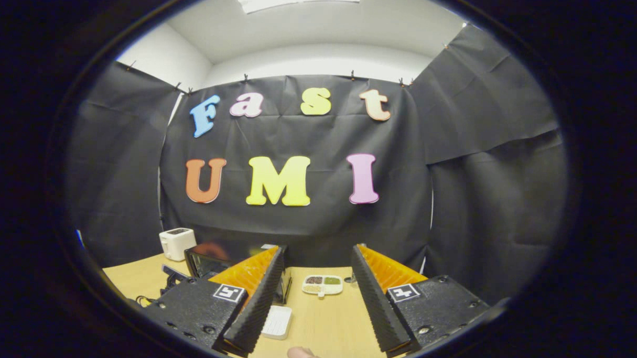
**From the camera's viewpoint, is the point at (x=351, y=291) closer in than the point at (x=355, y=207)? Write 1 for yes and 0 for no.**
1

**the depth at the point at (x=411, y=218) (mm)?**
889

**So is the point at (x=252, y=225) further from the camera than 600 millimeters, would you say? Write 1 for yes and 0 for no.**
1

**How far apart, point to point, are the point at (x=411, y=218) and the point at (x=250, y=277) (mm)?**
1025

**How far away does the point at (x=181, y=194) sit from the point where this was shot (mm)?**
817

